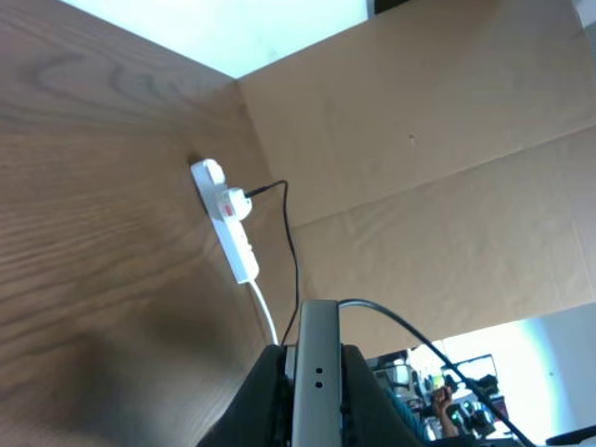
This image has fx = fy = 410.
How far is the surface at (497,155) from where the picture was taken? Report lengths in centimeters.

Maybe 90.5 cm.

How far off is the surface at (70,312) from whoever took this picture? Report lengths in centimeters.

The depth is 34.6 cm.

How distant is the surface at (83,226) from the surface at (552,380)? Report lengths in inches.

Looks like 139.6 in.

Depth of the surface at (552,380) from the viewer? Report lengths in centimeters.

296.6 cm from the camera.

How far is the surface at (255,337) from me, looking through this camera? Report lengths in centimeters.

It's roughly 66.5 cm from the lens.

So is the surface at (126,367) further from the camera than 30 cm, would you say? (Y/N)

Y

